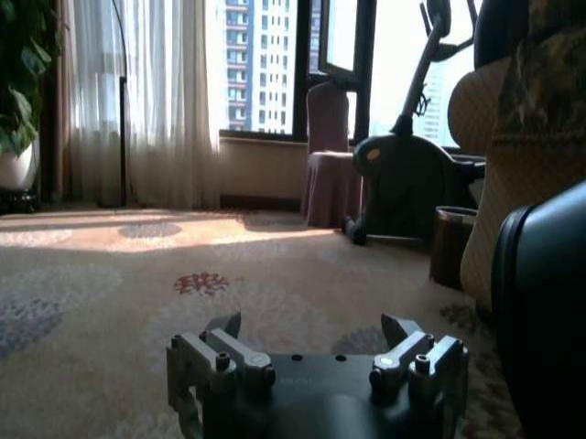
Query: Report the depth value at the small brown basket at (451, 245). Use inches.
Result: 50.5 in, roughly.
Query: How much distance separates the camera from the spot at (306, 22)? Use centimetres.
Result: Somewhere near 273.5 cm.
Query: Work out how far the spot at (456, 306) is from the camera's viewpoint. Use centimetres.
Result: I'd estimate 110.9 cm.
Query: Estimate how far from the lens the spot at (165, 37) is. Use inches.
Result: The camera is 96.7 in from the spot at (165, 37).
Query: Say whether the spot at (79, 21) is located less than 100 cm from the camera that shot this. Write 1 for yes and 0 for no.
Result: 0
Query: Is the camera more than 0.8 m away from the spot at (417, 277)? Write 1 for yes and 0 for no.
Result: 1
